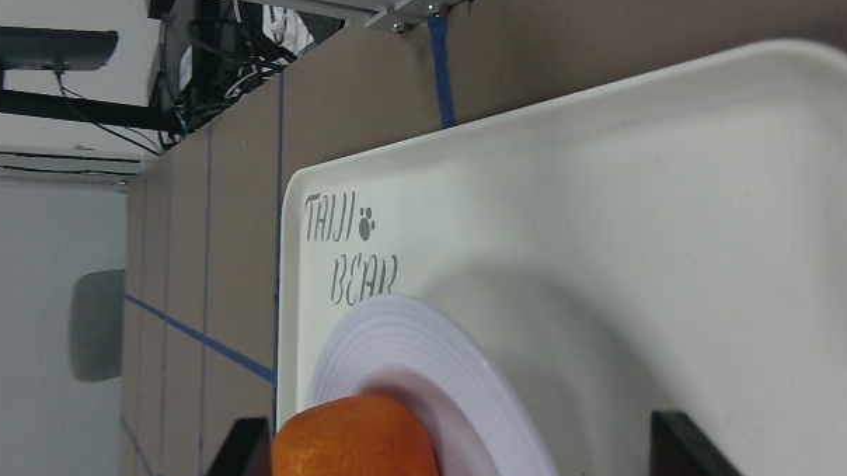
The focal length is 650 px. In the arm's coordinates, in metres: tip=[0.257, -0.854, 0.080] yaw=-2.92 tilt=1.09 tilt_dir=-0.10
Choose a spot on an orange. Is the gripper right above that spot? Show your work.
Orange: pixel (354, 462)
Where the gripper would land: (660, 411)
Error right in the image ≈ -0.101 m
Error up in the image ≈ -0.025 m
Image right, in the arm's axes = (cos(yaw), sin(yaw)) = (cos(-2.92), sin(-2.92)) = (-0.976, -0.220)
Image up, in the arm's axes = (-sin(yaw), cos(yaw)) = (0.220, -0.976)
Move = error right × image right + error up × image up = -0.101 × (-0.976, -0.220) + (-0.025) × (0.220, -0.976) = (0.093, 0.047) m
Target = tip + move = (0.257, -0.854) + (0.093, 0.047) = (0.350, -0.807) m
Distance to move = √(0.093² + 0.047²) = 0.104 m
Lined up (within 0.02 m)? 0.104 ≥ 0.02, so no
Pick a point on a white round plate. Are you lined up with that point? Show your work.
White round plate: pixel (394, 347)
Where the gripper would land: (660, 411)
Error right in the image ≈ -0.105 m
Error up in the image ≈ 0.016 m
Image right, in the arm's axes = (cos(yaw), sin(yaw)) = (cos(-2.92), sin(-2.92)) = (-0.976, -0.220)
Image up, in the arm's axes = (-sin(yaw), cos(yaw)) = (0.220, -0.976)
Move = error right × image right + error up × image up = -0.105 × (-0.976, -0.220) + 0.016 × (0.220, -0.976) = (0.106, 0.007) m
Target = tip + move = (0.257, -0.854) + (0.106, 0.007) = (0.363, -0.847) m
Distance to move = √(0.106² + 0.007²) = 0.106 m
Lined up (within 0.02 m)? 0.106 ≥ 0.02, so no
